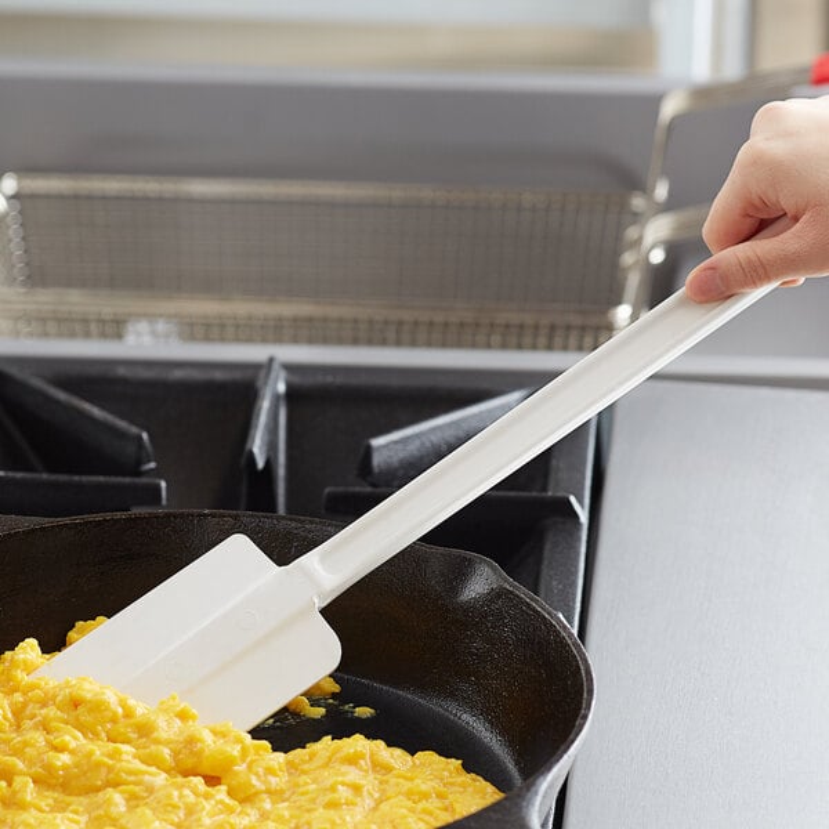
Operator: What is the real-world size of the spatula blade at its longest?
Robot: Around 5 in
Operator: Could a parallel gripper set to 2 in close around the spatula blade? True or false?
Robot: False
Operator: Tell me if the spatula handle would slide into a 0.4 in opening without touching the sides. True or false?
Robot: False
Operator: So how far away from us is the white plastic spatula in this picture?
Robot: Around 37 in
